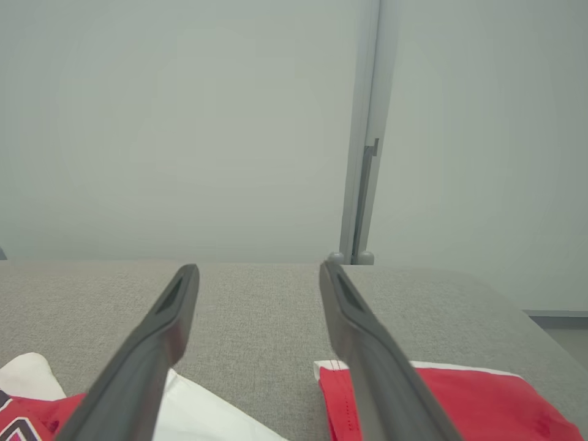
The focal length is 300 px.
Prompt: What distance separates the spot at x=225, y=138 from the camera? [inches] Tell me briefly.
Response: The spot at x=225, y=138 appears at a camera distance of 25.5 inches.

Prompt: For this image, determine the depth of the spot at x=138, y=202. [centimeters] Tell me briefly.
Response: The estimated depth of the spot at x=138, y=202 from the camera is 69.9 centimeters.

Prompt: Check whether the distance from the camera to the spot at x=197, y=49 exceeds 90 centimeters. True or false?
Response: False.

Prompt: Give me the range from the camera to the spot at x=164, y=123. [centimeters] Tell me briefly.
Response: In camera coordinates, the spot at x=164, y=123 has a depth of 63.5 centimeters.

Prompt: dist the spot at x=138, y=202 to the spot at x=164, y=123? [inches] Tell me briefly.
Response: As the crow flies, the spot at x=138, y=202 to the spot at x=164, y=123 is 8.0 inches.

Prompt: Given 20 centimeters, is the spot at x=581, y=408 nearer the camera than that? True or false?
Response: False.

